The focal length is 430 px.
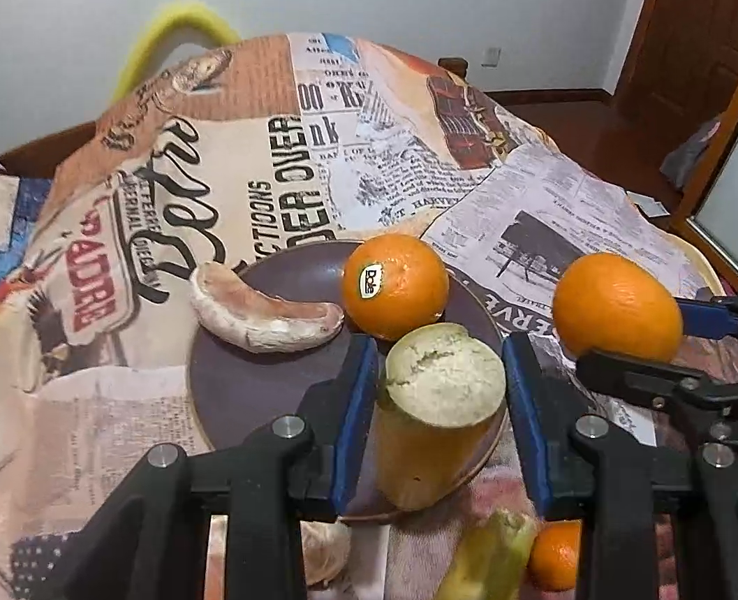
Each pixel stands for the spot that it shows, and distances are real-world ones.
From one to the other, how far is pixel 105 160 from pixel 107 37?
37.49 inches

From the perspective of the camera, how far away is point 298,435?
8.0 cm

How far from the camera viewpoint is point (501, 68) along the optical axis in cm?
166.7

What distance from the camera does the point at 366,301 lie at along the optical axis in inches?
9.81

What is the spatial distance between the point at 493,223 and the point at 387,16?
1.35m

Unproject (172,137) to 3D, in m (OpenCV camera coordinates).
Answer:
(-0.222, -0.164, 0.410)

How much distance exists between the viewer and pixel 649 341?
0.461 ft

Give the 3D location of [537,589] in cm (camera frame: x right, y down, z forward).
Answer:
(7.5, 15.0, 16.8)

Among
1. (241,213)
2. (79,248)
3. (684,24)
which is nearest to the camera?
(79,248)

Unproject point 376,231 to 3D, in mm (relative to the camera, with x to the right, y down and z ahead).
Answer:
(6, -57, 358)

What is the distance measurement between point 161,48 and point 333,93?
98.7 centimetres

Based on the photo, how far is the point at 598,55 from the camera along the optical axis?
1.77 metres

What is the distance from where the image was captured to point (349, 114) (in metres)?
0.50

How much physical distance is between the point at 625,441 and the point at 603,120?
2.34 m

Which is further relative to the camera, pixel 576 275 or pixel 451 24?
pixel 451 24

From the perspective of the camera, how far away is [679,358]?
0.901ft

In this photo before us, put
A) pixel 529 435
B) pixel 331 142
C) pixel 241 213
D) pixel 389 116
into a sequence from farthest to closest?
1. pixel 389 116
2. pixel 331 142
3. pixel 241 213
4. pixel 529 435

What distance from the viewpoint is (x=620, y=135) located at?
1765 millimetres

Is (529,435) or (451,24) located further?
(451,24)

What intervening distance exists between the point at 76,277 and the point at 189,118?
25.5 cm

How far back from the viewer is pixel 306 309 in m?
0.28

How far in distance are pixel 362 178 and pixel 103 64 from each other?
1.25 meters

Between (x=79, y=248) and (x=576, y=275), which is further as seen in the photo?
(x=79, y=248)
